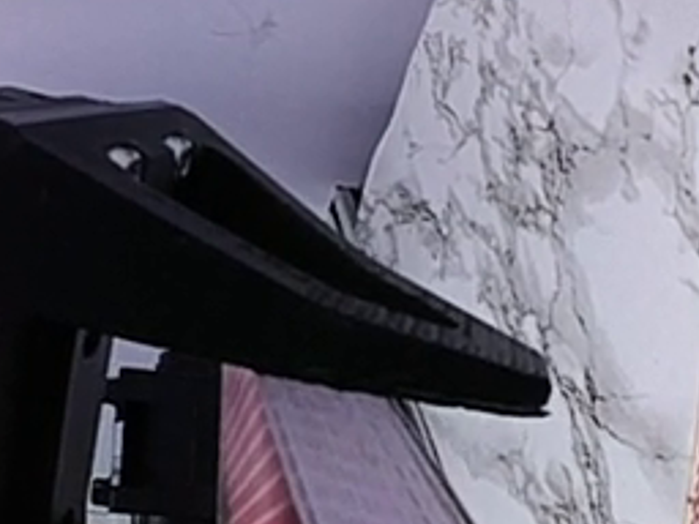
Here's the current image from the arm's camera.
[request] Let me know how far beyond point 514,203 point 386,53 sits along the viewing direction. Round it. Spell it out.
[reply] Eight inches.
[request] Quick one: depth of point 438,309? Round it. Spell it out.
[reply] Five inches.
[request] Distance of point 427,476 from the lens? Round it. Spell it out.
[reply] Four inches.
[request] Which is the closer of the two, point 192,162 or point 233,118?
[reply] Point 192,162.
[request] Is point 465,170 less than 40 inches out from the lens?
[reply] Yep.
